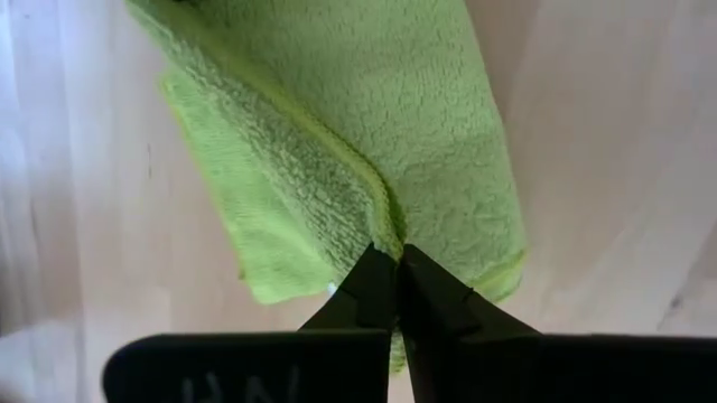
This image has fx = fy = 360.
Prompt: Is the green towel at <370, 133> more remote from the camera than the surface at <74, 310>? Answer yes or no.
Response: No

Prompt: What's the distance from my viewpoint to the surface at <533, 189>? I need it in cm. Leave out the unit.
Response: 16.9

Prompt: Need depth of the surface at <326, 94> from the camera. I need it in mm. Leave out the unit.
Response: 158

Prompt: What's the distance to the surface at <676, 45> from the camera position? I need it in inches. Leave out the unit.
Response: 5.5

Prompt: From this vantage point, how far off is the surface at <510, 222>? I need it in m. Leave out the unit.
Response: 0.169

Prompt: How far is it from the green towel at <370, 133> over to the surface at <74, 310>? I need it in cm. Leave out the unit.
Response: 31.9

